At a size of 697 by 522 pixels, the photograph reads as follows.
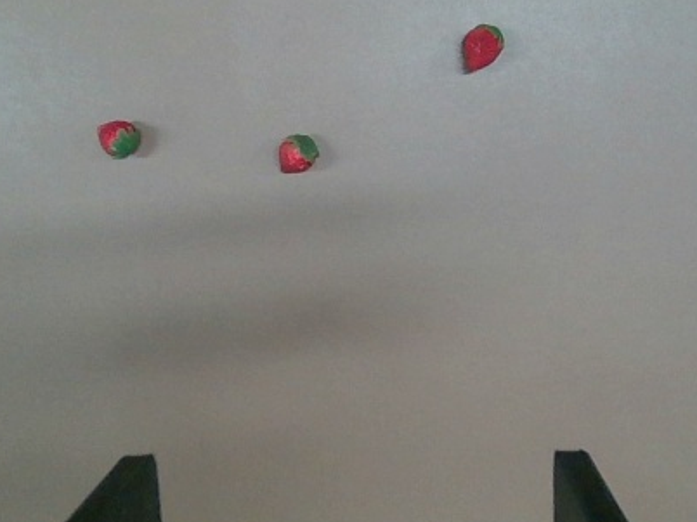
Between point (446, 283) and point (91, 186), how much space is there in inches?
12.93

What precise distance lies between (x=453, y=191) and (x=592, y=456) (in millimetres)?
288

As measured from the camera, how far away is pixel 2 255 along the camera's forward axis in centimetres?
63.3

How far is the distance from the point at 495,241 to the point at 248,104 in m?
0.247

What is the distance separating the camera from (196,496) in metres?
0.676

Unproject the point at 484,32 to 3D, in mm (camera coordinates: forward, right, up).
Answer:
(530, 111, 187)

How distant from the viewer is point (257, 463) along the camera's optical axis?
66.3 centimetres

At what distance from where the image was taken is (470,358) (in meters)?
0.619

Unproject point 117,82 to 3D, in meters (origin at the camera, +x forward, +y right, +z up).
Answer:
(0.586, -0.199, 0.155)

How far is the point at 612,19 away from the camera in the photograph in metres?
0.535

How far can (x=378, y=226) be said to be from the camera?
597mm

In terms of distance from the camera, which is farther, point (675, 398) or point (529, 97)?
point (675, 398)

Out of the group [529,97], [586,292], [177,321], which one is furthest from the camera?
[177,321]

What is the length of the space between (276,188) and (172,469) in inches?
11.50

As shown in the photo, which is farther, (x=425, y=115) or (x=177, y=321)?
(x=177, y=321)

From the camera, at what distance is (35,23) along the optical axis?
1.899ft

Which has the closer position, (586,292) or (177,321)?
(586,292)

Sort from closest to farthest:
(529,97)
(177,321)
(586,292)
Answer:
(529,97) < (586,292) < (177,321)

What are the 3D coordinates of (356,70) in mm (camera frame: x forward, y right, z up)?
(565, 7, 163)

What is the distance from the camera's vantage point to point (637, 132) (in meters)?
0.556

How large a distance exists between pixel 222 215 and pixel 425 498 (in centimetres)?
33.1

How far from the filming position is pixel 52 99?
23.39 inches

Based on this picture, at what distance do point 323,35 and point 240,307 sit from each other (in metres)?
0.254
